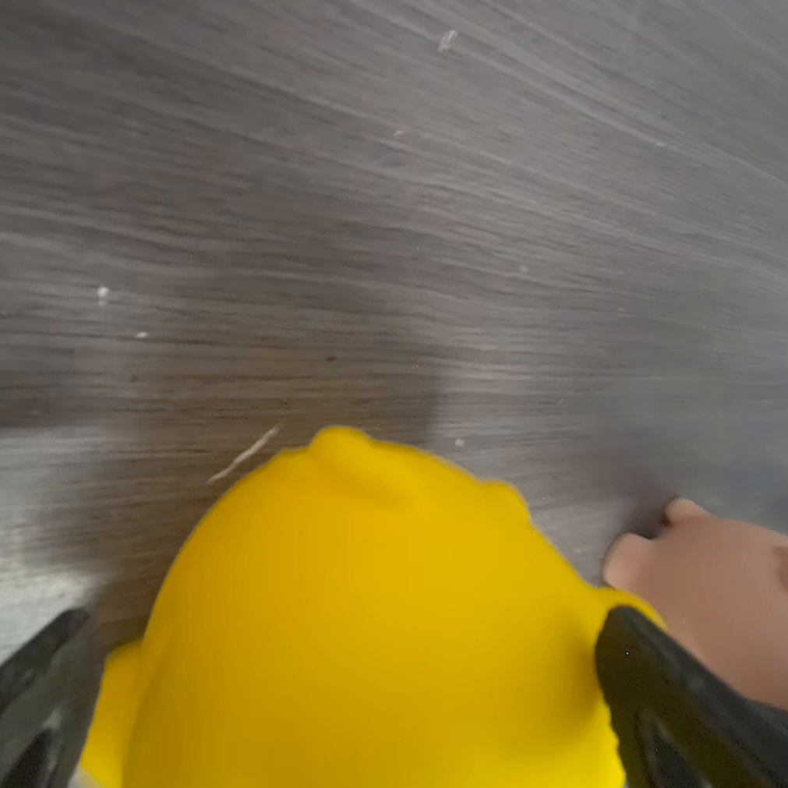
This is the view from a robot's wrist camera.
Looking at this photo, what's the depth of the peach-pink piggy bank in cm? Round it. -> About 22 centimeters.
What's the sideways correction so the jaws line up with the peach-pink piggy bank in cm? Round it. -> That's 18 centimeters to the right.
